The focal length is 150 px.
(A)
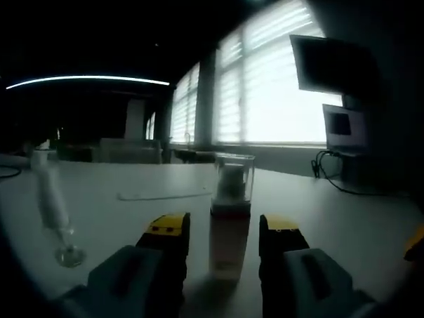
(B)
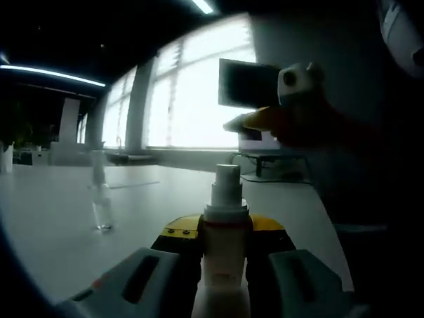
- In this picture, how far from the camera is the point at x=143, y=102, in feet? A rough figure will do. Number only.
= 7
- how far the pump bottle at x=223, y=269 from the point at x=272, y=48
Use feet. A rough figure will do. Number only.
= 6
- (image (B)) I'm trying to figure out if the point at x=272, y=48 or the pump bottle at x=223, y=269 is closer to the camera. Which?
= pump bottle at x=223, y=269
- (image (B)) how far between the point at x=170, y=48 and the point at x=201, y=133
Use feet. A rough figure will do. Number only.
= 6
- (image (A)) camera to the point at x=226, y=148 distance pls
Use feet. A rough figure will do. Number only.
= 6
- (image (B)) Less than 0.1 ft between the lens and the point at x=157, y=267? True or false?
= false
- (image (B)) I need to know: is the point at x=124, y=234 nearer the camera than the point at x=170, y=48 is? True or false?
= true
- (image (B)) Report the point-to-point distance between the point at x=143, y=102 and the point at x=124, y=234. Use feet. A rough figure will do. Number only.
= 8
